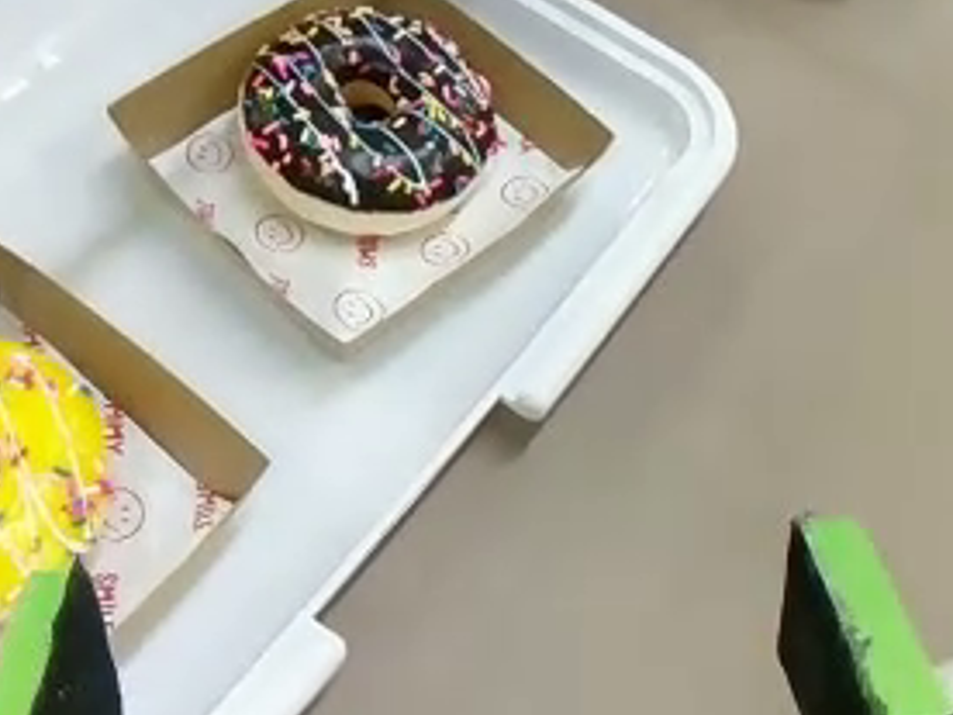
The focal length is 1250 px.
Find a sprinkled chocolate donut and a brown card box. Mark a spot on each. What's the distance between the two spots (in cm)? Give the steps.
Sprinkled chocolate donut: at (367, 115), depth: about 46.5 cm
Brown card box: at (136, 385), depth: about 38.8 cm
Difference in the image plane: about 11.4 cm
Depth difference = 46.5 - 38.8 = 7.7 cm
Total distance = sqrt(difference in the image plane^2 + depth difference^2) = sqrt(11.4^2 + 7.7^2) = 13.8 cm
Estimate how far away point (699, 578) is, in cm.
40.0
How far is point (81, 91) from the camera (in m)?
0.483
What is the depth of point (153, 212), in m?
0.452
